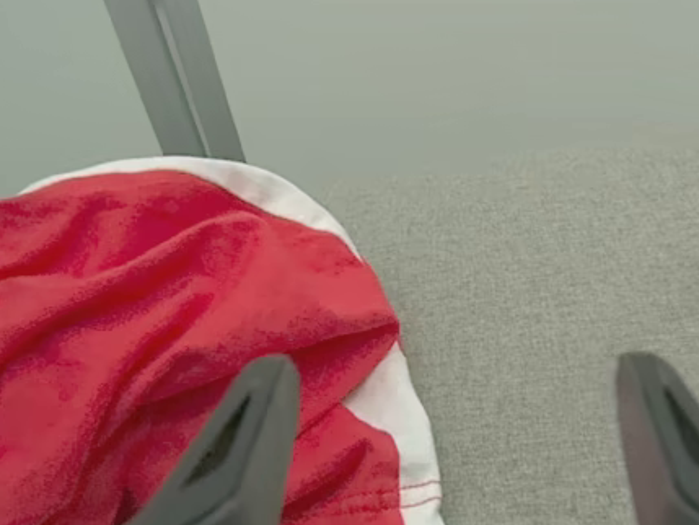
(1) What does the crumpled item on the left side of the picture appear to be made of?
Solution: It appears to be made of soft fabric.
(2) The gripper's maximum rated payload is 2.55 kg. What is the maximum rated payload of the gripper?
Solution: The maximum rated payload of the gripper is 2.55 kg.
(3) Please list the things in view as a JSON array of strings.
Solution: ["red and white cloth item", "grey textured surface", "pale grey panel", "grey metallic strip", "two gripper fingers"]
(4) how about the spot at (x=31, y=351), is it farther than 400 mm from the camera
Solution: no
(5) Is point (x=642, y=348) or is point (x=489, y=292) the farther one from the camera?
Solution: point (x=489, y=292)
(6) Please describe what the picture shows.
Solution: The picture shows a crumpled red and white cloth item lying on a grey textured surface before a pale panel, with two blurred gripper fingers in the foreground.
